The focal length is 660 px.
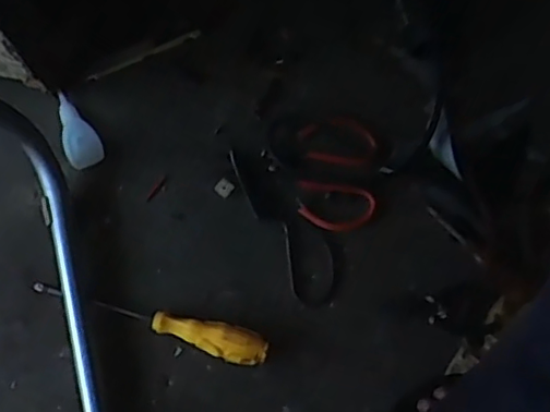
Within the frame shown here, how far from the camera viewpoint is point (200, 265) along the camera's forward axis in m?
0.634

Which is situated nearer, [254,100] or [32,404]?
[32,404]

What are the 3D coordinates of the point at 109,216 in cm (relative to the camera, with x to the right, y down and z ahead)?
(-15.9, 1.0, 63.1)

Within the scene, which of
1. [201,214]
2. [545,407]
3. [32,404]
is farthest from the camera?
[201,214]

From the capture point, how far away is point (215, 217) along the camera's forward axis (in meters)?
0.646

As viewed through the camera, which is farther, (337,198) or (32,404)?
(337,198)

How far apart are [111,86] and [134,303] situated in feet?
0.710

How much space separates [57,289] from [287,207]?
23.2 cm

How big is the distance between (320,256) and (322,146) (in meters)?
0.114

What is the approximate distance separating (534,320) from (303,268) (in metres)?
0.341

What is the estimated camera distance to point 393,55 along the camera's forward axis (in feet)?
2.407

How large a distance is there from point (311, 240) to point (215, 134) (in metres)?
0.144

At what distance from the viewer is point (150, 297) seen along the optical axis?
2.017 feet

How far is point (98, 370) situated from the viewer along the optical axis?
587 millimetres

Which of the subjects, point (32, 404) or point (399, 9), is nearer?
point (32, 404)

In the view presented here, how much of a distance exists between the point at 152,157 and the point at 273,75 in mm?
155

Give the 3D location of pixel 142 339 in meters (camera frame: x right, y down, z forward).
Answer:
(-0.122, 0.123, 0.604)

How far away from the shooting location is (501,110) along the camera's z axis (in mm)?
731

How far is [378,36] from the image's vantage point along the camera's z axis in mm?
715

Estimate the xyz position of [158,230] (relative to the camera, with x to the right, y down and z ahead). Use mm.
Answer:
(-113, 24, 638)

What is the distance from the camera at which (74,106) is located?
0.646 metres

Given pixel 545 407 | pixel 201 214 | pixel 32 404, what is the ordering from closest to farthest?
1. pixel 545 407
2. pixel 32 404
3. pixel 201 214

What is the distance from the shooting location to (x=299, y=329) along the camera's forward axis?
0.630 m
